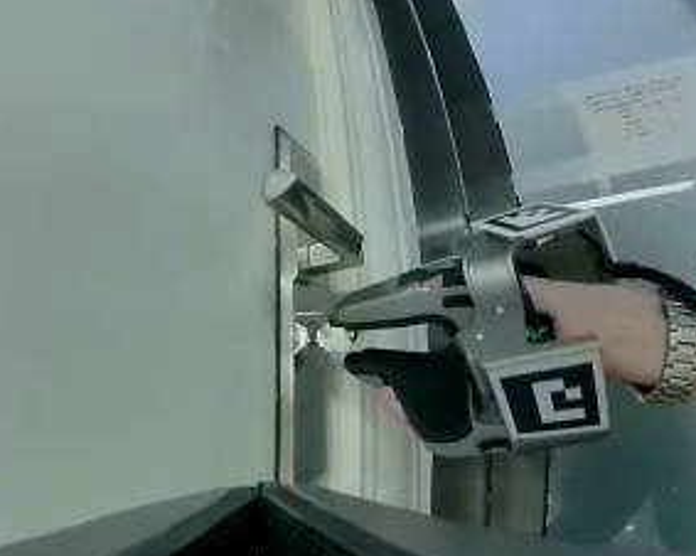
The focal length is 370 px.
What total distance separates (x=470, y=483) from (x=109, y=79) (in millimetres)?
728

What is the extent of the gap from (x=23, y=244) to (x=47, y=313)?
3.3cm

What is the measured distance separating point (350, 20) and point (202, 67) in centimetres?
37.7

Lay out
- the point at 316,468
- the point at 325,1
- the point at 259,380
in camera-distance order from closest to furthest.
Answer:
the point at 259,380, the point at 316,468, the point at 325,1

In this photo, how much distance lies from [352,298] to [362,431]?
0.138 metres

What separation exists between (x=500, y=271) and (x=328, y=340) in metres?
0.169

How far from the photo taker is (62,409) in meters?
0.124

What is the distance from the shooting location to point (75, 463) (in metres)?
0.123

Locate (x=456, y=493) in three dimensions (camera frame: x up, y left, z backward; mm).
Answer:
(-353, -196, -578)

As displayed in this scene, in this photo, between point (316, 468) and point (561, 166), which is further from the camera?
point (561, 166)

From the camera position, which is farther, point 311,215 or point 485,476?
point 485,476

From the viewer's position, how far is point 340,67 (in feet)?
1.524

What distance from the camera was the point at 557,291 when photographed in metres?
0.217

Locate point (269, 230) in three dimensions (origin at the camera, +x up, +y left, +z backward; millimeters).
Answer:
(41, 64, -302)

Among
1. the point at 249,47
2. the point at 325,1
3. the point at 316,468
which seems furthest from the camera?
the point at 325,1

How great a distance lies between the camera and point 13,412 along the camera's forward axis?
10.3 cm

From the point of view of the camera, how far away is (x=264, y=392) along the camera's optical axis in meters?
0.260

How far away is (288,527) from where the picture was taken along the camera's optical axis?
84 millimetres

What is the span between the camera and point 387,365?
10.49 inches

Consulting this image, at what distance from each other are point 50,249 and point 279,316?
18.4 cm

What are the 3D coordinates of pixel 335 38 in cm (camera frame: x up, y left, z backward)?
(33.5, 0.3, -48.3)

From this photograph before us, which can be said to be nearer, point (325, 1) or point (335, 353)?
point (335, 353)

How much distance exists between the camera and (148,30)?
21.0 centimetres
